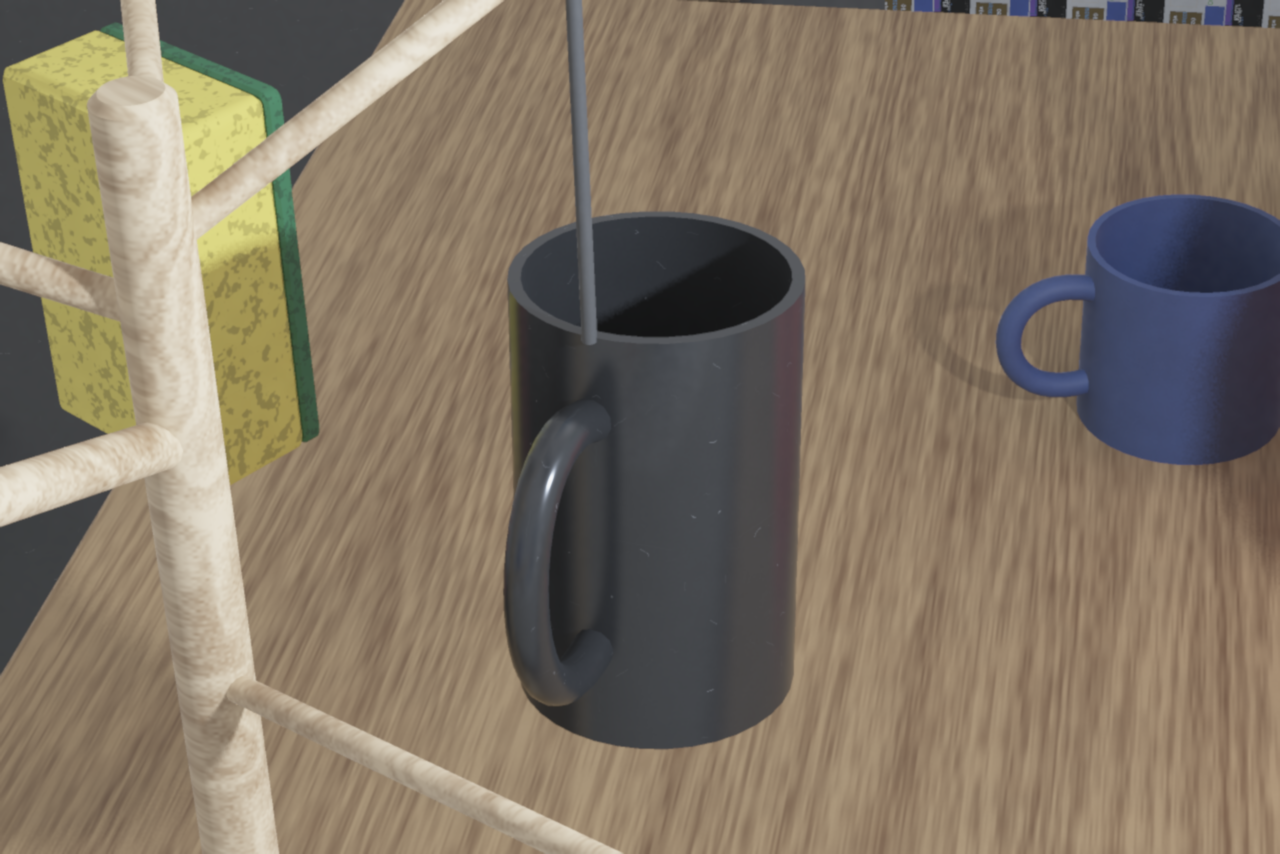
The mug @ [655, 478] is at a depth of 24.1 in.
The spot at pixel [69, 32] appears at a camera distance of 145.4 in.
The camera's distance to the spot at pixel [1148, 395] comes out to 41.6 in.
